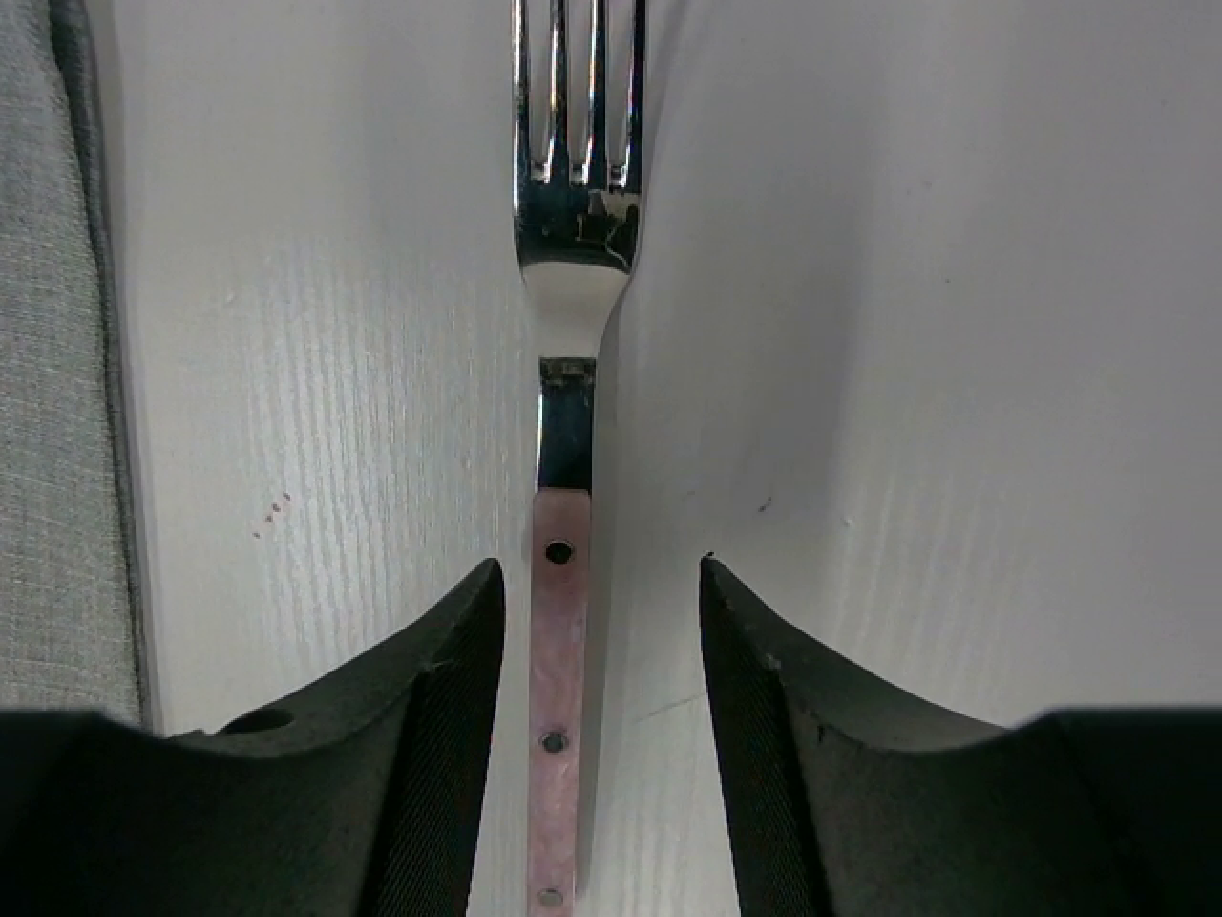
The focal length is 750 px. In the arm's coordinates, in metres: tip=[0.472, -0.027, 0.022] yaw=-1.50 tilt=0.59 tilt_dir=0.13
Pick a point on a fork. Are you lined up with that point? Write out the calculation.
Fork: pixel (568, 478)
Going straight down, the gripper lands at: (598, 558)
Error right in the picture ≈ -0.006 m
Error up in the picture ≈ 0.016 m
Picture right, in the arm's axes = (cos(yaw), sin(yaw)) = (cos(-1.50), sin(-1.50)) = (0.071, -0.997)
Picture up, in the arm's axes = (-sin(yaw), cos(yaw)) = (0.997, 0.071)
Move = error right * picture right + error up * picture up = -0.006 * (0.071, -0.997) + 0.016 * (0.997, 0.071) = (0.016, 0.007) m
Target = tip + move = (0.472, -0.027) + (0.016, 0.007) = (0.488, -0.020) m
Length of the move = sqrt(0.016^2 + 0.007^2) = 0.017 m
Lined up (within 0.02 m)? 0.017 < 0.02, so yes
